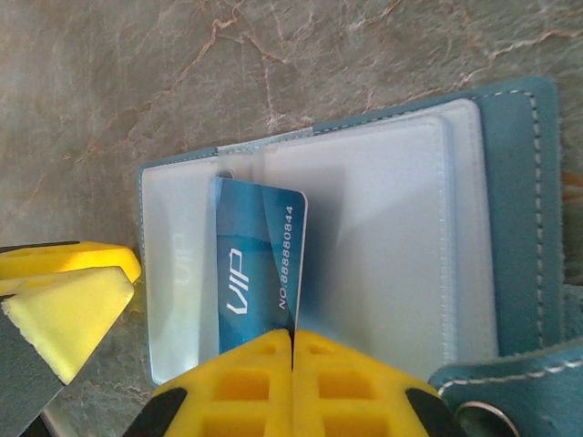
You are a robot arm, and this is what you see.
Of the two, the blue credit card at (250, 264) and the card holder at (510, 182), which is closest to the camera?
The card holder
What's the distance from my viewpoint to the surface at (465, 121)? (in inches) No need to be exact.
Roughly 3 inches
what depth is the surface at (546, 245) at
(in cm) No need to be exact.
Roughly 7 centimeters
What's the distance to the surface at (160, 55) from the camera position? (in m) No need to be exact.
Roughly 0.17 meters
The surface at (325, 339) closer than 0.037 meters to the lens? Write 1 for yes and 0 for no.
0
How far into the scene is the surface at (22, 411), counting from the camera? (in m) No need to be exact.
Roughly 0.12 meters
